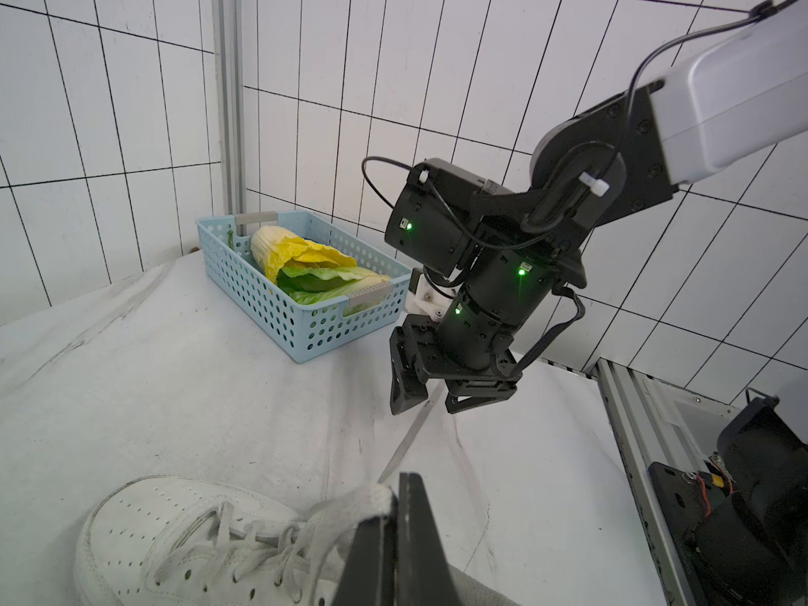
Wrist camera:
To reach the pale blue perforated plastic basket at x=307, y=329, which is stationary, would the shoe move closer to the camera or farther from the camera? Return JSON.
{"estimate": "farther"}

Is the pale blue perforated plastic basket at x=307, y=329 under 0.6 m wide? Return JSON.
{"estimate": true}

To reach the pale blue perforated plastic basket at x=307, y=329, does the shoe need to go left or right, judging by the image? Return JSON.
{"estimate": "right"}

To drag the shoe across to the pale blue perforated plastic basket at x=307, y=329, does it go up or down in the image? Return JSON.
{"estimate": "up"}

